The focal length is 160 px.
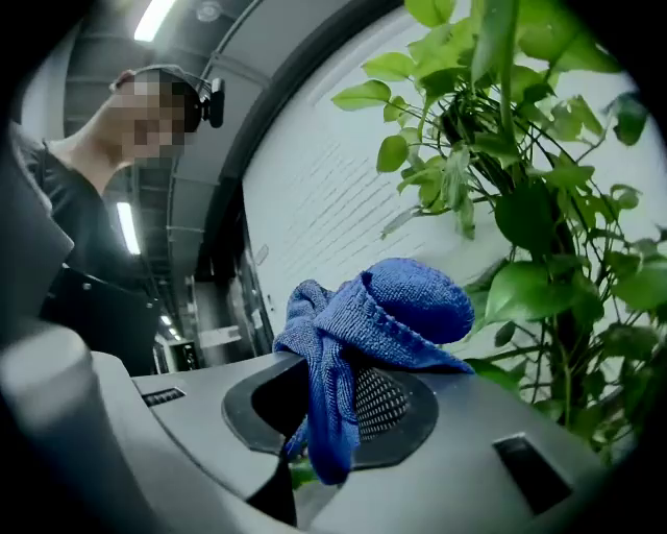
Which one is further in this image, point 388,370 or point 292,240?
point 292,240

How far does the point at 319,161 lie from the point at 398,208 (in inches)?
28.32

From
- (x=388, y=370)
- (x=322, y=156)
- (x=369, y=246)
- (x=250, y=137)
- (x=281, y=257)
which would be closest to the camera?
(x=388, y=370)

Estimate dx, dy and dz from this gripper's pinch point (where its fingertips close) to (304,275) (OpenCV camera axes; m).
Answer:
(-0.207, 0.015, 1.000)

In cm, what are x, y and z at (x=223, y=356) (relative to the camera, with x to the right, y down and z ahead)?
(-214.8, 173.4, 243.2)

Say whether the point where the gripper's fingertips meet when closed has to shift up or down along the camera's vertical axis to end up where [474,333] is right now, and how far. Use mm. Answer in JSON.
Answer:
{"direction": "down", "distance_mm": 216}

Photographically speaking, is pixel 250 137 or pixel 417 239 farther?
pixel 250 137

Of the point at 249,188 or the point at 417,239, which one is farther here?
the point at 249,188

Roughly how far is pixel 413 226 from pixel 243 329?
313.0 cm

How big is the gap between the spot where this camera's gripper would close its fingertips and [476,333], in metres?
0.72

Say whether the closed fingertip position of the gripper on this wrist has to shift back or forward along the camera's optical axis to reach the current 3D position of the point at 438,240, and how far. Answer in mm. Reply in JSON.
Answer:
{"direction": "forward", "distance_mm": 473}

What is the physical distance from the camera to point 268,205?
148.2 cm

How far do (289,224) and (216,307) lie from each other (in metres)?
2.82

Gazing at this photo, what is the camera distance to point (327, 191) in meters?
0.96

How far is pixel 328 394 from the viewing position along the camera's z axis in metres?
0.08

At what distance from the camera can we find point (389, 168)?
0.42 metres

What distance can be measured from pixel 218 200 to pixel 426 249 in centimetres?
307.4

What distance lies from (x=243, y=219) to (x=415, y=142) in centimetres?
222.9

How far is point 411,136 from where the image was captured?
371mm

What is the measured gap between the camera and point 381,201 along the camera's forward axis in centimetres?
73.6

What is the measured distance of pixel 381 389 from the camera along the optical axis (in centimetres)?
6.4

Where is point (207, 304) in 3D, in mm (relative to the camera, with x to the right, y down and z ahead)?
(-2588, 768, 2666)

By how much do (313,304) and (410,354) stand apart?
67 mm

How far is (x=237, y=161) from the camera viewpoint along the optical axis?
196.7cm

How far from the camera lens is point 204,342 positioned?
7.676 ft

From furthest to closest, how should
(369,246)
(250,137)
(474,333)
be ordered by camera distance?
(250,137) > (369,246) > (474,333)

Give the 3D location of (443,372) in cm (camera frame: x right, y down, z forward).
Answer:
(5.5, 5.4, 6.1)
